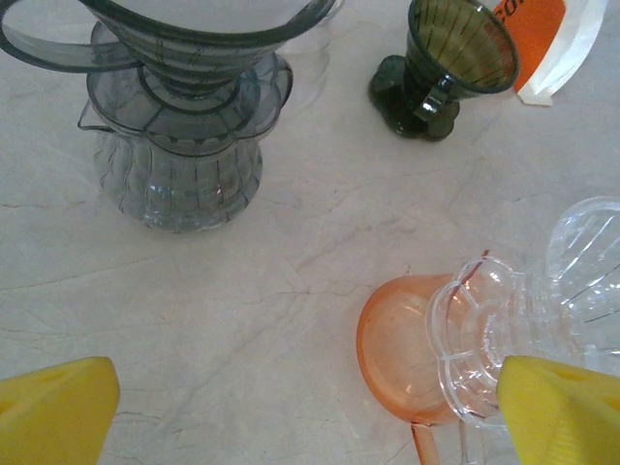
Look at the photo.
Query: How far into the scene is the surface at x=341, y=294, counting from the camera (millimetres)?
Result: ~284 millimeters
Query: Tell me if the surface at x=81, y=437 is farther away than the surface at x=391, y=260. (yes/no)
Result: no
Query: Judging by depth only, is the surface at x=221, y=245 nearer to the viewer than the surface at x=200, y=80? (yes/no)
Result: no
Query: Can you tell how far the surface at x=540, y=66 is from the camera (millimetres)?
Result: ~415 millimeters
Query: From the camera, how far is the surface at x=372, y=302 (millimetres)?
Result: ~287 millimeters
